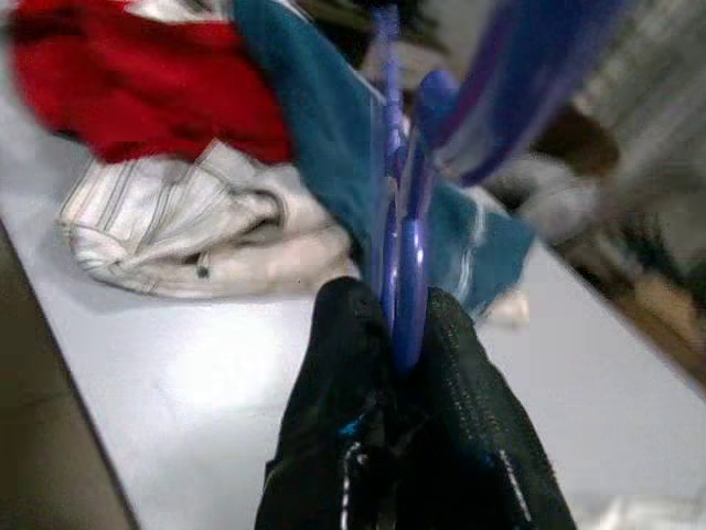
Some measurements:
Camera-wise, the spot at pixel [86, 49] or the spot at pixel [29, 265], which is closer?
spot at pixel [29, 265]
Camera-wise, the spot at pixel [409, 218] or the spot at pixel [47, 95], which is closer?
spot at pixel [409, 218]
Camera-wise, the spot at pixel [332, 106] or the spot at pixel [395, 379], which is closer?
spot at pixel [395, 379]
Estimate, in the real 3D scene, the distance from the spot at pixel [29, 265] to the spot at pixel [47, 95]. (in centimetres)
14.3
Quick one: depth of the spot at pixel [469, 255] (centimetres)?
43.2
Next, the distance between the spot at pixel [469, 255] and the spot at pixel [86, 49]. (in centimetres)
36.6
